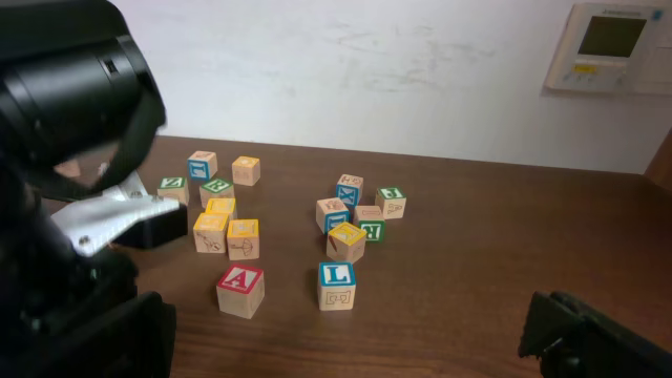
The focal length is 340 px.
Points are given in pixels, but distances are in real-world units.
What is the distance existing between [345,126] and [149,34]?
35.6 cm

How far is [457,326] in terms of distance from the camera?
30.2 centimetres

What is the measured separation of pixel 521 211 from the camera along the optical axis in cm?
49.0

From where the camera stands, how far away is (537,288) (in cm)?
35.3

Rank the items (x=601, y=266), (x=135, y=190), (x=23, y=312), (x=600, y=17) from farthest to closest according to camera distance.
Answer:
1. (x=600, y=17)
2. (x=601, y=266)
3. (x=135, y=190)
4. (x=23, y=312)

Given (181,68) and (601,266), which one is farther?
(181,68)

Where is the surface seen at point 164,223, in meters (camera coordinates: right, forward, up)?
(-0.118, 0.237, -0.025)

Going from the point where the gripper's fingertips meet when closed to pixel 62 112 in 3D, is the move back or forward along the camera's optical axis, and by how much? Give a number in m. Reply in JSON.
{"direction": "forward", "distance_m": 0.042}

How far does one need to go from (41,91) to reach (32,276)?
9.0cm

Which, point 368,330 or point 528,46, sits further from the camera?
point 528,46

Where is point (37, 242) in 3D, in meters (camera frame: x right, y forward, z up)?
(-0.142, 0.162, -0.026)

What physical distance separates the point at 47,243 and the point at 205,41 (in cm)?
47.0

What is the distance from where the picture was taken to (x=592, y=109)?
0.60 meters

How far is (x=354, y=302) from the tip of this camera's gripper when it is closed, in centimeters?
23.3

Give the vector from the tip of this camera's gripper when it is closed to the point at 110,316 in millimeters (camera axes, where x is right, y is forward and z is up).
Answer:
(-48, -22, 7)

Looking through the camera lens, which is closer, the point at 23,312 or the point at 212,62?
the point at 23,312

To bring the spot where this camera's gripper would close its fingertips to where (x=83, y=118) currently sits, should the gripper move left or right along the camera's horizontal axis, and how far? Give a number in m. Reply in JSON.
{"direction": "left", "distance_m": 0.106}

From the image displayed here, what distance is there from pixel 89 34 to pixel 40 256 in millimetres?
108

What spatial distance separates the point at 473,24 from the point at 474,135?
18.9 centimetres

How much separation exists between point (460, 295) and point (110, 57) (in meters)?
0.33

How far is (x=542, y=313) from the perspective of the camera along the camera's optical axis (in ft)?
0.27

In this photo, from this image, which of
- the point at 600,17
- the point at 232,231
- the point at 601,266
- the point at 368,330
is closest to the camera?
the point at 368,330

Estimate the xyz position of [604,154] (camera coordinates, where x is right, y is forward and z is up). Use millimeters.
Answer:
(515, 640, 63)

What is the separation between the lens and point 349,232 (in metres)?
0.36

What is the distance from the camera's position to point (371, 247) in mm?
389

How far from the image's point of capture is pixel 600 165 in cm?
65.1

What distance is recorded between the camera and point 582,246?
42.7 centimetres
